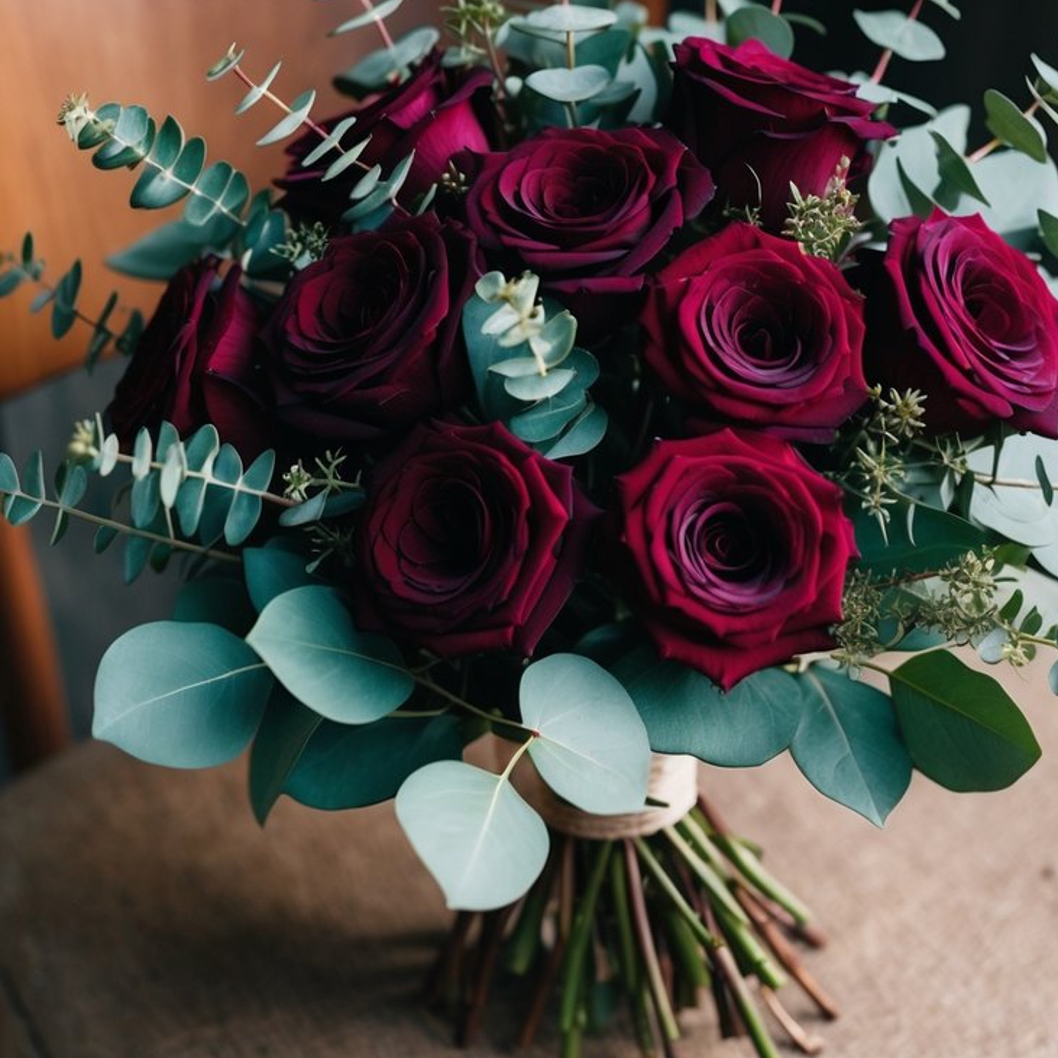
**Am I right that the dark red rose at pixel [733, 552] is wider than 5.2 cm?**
yes

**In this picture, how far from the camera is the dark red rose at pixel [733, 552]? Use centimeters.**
74.6 cm

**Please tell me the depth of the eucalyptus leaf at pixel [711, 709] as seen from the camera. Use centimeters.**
77.6 cm

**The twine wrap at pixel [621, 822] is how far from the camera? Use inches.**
34.6 in

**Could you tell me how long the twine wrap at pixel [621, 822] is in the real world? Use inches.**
2.1 in

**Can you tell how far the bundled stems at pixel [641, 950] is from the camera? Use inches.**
35.4 in

